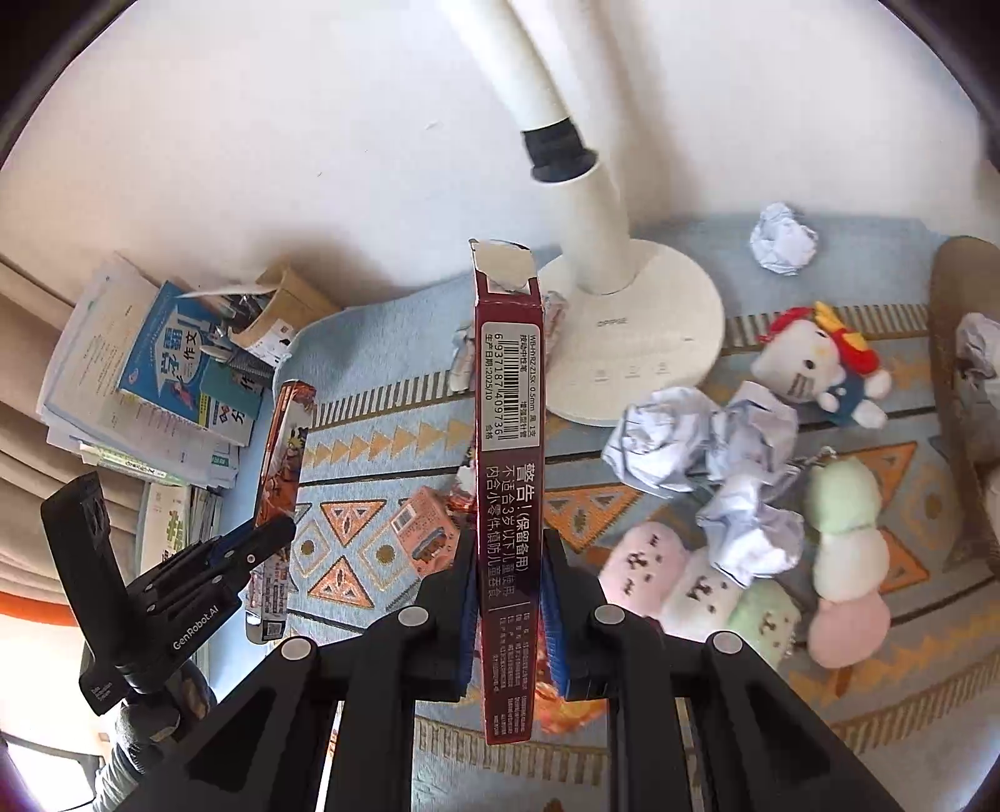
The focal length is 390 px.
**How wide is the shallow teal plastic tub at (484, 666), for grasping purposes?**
There isn't a shallow teal plastic tub in this view.

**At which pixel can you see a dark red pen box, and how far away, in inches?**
(508, 436), 3.6 inches

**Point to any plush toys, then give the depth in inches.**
(688, 588), 6.2 inches

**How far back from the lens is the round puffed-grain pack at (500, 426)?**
There isn't a round puffed-grain pack in this view.

